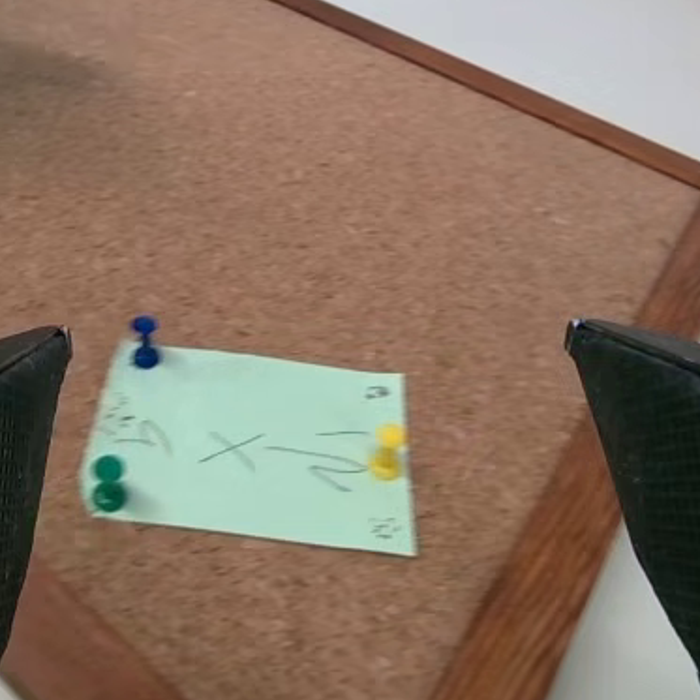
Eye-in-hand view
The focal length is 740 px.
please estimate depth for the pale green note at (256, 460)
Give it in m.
0.173 metres.
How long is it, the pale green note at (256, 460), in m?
0.075 metres.
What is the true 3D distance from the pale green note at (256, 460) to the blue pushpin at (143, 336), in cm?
4.2 centimetres.
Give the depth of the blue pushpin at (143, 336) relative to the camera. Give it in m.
0.186 metres.
